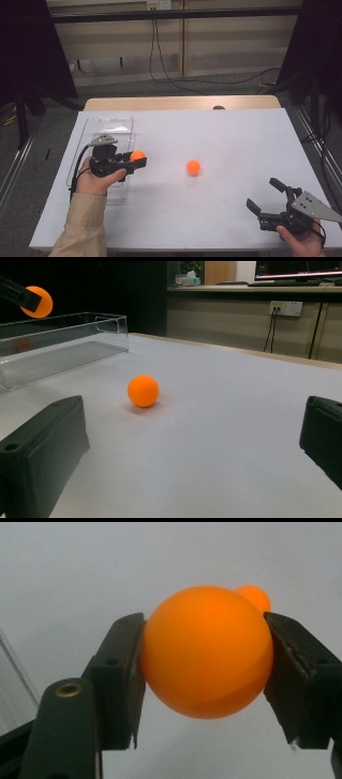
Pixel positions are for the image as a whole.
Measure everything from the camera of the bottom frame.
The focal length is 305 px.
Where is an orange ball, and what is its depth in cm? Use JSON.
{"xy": [206, 651], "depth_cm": 6.9}
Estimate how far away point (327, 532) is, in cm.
46.1
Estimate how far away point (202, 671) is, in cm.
7.1
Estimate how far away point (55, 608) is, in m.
0.239
